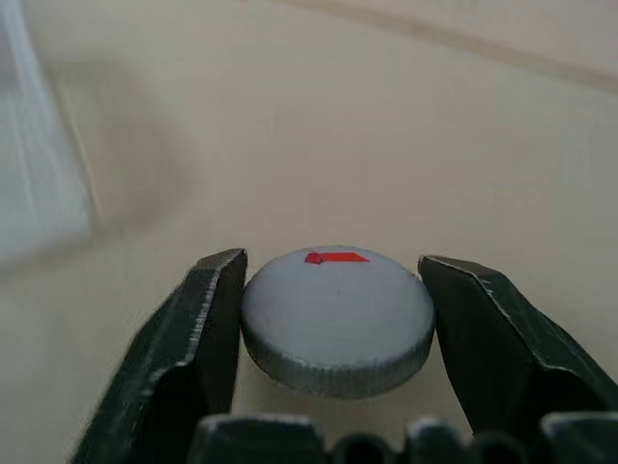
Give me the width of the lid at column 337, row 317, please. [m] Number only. 0.04
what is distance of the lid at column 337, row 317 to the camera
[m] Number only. 0.08
